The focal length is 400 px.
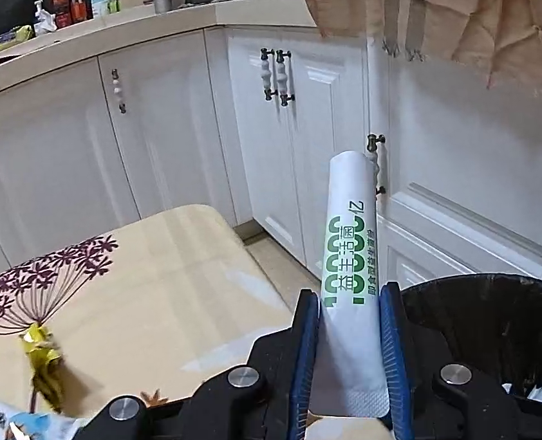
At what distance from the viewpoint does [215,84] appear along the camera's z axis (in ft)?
3.466

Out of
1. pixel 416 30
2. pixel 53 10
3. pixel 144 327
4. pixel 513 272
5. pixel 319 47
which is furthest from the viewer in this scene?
pixel 53 10

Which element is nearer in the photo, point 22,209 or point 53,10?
point 22,209

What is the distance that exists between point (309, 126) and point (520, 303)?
0.555 m

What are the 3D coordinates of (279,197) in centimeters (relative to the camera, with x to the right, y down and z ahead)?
(2.3, -6.1, 105.3)

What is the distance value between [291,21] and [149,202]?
683mm

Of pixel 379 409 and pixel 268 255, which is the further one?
pixel 268 255

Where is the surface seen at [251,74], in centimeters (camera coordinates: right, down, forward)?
(-5.7, -35.6, 93.3)

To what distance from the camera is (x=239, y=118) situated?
110.8 centimetres

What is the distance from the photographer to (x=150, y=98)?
987 mm

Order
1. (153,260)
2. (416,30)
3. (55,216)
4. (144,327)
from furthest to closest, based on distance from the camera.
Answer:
(55,216) → (416,30) → (153,260) → (144,327)

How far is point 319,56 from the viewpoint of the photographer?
65.9cm

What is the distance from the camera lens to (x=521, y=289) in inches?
12.32

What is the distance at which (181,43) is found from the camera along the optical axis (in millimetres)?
956

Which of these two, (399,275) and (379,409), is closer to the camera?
(379,409)

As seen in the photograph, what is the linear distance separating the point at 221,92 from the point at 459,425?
3.611ft

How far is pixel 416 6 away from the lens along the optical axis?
1.211 feet

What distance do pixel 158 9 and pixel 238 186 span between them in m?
0.738

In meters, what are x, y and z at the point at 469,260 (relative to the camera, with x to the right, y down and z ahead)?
(0.285, 0.062, 0.518)

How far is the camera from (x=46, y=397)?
186 millimetres

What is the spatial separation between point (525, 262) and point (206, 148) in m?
0.917

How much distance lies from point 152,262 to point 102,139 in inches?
31.34

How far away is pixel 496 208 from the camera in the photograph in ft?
1.458
